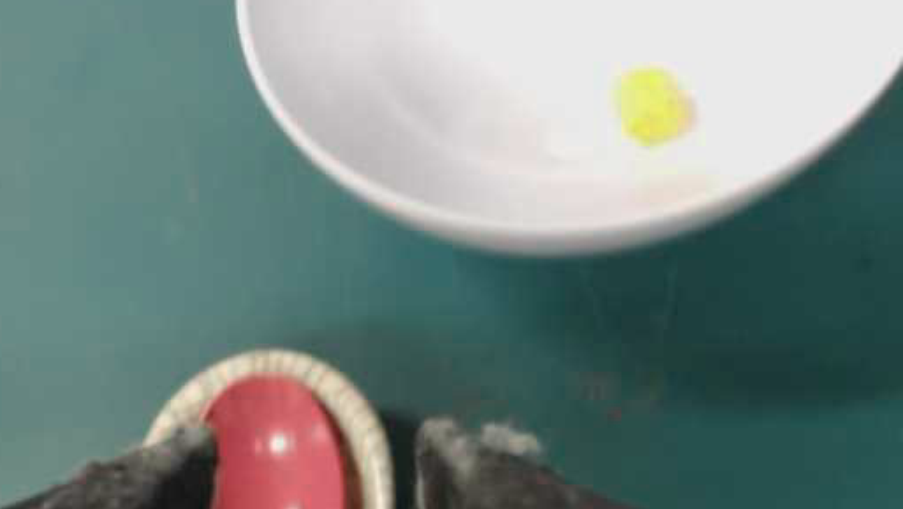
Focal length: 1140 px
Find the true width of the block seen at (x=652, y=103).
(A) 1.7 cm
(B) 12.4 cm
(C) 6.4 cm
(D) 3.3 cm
A
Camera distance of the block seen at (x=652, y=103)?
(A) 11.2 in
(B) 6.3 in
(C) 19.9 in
A
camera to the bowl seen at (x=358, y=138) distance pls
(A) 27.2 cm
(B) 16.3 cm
A
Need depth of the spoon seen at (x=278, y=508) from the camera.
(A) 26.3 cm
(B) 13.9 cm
A
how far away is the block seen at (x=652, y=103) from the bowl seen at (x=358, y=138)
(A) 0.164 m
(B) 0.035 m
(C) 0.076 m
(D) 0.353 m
C
